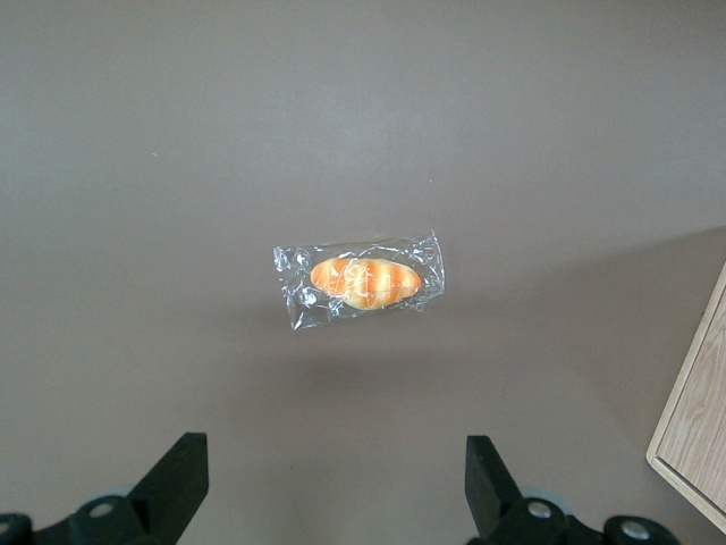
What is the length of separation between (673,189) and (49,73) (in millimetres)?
752

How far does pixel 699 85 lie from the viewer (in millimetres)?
518

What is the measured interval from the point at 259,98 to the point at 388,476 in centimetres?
50.6

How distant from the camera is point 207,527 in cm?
59.5

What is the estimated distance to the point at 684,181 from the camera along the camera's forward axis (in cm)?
53.6

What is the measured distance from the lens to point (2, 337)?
1.802 feet

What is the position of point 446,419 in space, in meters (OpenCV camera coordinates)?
(0.106, 0.186, 0.579)

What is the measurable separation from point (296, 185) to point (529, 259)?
30.0 cm

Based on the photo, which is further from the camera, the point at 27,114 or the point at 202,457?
the point at 27,114

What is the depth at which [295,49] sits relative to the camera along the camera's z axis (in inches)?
19.77

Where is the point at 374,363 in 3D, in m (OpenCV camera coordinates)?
(0.011, 0.109, 0.564)

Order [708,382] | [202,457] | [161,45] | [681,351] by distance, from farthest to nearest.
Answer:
[681,351], [708,382], [161,45], [202,457]

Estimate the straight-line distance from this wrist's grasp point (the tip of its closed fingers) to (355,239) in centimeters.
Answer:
38.6

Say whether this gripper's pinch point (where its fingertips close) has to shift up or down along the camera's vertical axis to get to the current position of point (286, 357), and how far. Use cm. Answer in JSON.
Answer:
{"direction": "down", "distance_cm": 4.7}

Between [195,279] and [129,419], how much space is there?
0.683 feet

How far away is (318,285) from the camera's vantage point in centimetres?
53.0

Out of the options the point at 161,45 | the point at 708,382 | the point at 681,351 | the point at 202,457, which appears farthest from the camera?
the point at 681,351

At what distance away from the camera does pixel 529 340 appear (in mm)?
565

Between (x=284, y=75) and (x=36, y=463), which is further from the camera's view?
(x=36, y=463)

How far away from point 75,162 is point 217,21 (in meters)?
0.235

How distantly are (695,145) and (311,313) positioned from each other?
51.0 centimetres

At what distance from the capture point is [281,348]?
0.557m

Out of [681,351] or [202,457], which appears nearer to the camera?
[202,457]

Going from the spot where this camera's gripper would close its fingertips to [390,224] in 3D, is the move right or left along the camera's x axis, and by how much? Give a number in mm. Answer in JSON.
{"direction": "right", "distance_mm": 42}

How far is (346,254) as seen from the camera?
1.739 ft

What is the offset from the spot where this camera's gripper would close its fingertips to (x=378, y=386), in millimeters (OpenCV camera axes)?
(28, 87, 405)

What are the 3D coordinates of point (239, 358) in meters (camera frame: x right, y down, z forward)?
(-0.160, 0.101, 0.558)
